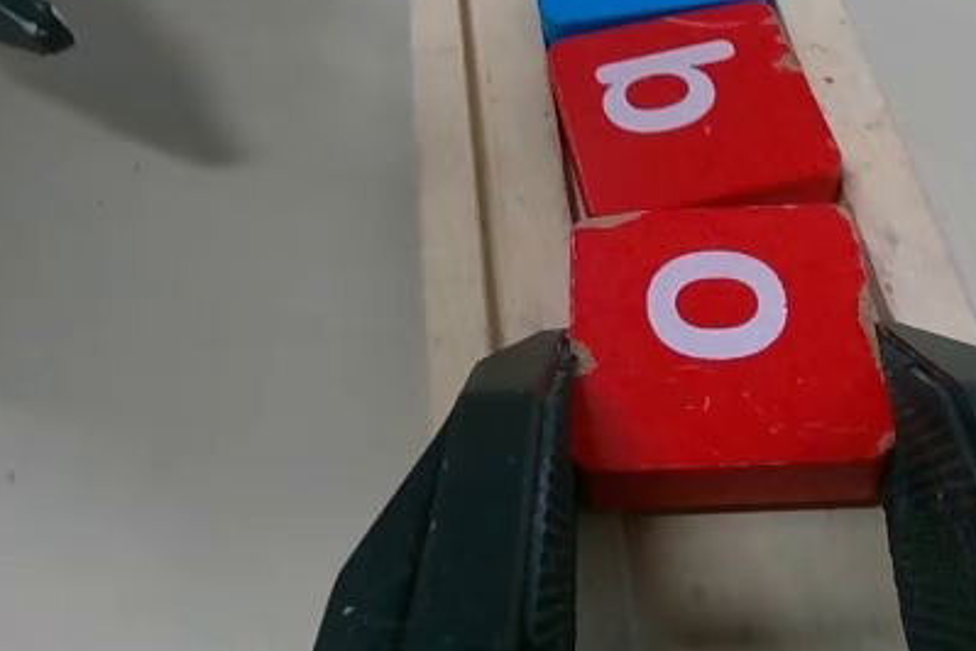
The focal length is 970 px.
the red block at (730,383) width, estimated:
2.9 centimeters.
